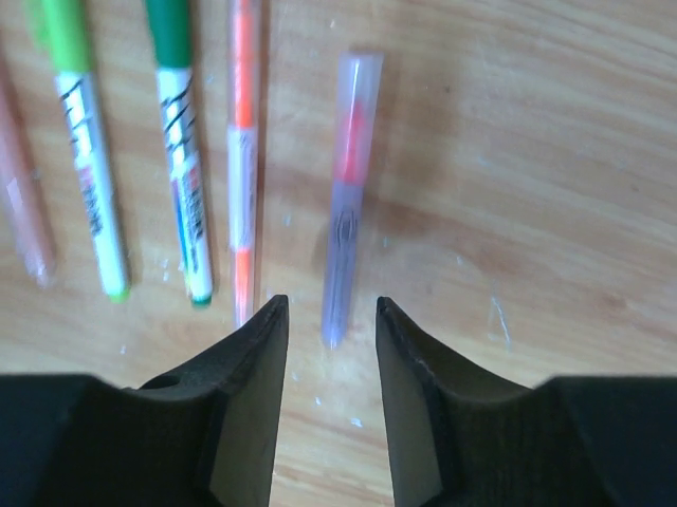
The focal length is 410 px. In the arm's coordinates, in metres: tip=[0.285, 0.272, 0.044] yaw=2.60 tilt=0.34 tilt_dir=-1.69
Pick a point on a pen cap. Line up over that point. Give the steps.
Pen cap: pixel (358, 68)
Spot straight below the gripper: (326, 274)
Gap right in the image ≈ 0.010 m
Gap up in the image ≈ 0.076 m
Image right, in the arm's axes = (cos(yaw), sin(yaw)) = (cos(2.60), sin(2.60)) = (-0.857, 0.516)
Image up, in the arm's axes = (-sin(yaw), cos(yaw)) = (-0.516, -0.857)
Move = gap right × image right + gap up × image up = 0.010 × (-0.857, 0.516) + 0.076 × (-0.516, -0.857) = (-0.048, -0.060) m
Goal = tip + move = (0.285, 0.272) + (-0.048, -0.060) = (0.237, 0.212) m
Length of the move = √((-0.048)² + (-0.060)²) = 0.077 m
Lined up before the move (within 0.02 m)? 0.077 ≥ 0.02, so no
